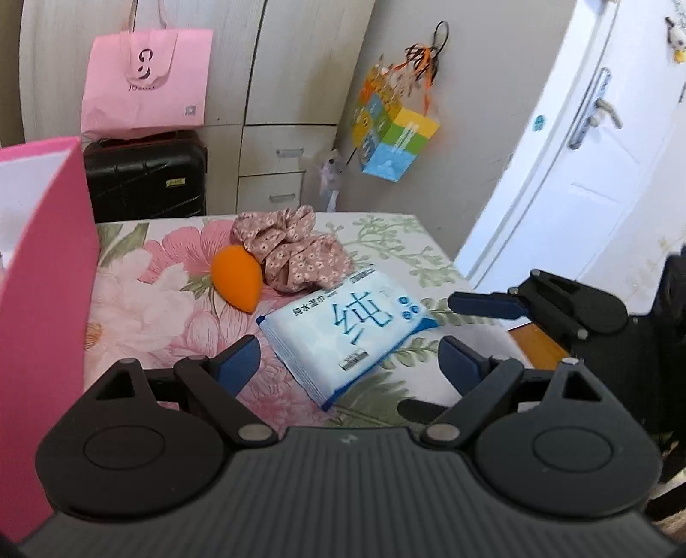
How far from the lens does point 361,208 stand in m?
1.015

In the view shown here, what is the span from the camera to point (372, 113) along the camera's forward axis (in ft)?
2.410

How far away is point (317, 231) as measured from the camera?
334 mm

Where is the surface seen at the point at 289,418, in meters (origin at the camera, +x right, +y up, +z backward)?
(-0.036, -0.099, -0.186)

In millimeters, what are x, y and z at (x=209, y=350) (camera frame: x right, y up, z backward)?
(-95, -60, -203)

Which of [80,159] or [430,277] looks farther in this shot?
[430,277]

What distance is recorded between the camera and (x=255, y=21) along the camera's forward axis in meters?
0.656

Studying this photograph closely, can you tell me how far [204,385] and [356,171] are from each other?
1004mm

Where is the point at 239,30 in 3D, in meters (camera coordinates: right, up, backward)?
(-0.289, 0.628, -0.656)

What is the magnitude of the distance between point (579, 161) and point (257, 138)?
0.935m

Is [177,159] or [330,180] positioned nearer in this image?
[177,159]

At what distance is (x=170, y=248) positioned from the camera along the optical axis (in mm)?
258

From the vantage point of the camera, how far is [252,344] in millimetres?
134

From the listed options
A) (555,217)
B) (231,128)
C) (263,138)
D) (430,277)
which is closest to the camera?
(430,277)

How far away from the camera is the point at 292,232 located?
0.795ft

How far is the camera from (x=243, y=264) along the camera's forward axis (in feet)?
0.741

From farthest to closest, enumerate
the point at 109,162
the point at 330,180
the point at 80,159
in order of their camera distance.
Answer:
1. the point at 330,180
2. the point at 109,162
3. the point at 80,159

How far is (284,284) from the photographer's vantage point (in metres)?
0.251

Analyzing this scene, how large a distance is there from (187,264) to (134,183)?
523 millimetres

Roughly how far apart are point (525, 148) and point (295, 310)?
550 millimetres

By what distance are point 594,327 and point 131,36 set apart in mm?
929

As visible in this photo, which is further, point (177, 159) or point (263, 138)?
point (263, 138)

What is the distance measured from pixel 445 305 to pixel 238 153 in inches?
34.27
